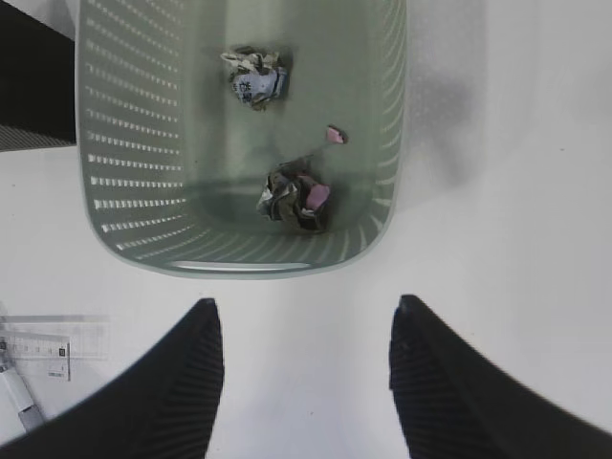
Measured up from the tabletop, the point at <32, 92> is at 0.048 m.
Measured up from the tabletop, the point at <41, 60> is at 0.039 m.
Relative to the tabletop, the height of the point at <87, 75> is 0.087 m.
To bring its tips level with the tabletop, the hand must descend 0.176 m.
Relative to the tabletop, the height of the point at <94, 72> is 0.082 m.
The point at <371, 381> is 0.000 m above the tabletop.
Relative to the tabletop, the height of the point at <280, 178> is 0.023 m.
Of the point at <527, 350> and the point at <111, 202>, the point at <527, 350> is lower.
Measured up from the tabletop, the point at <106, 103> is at 0.073 m.
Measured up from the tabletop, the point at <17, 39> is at 0.059 m.
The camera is 0.295 m above the tabletop.
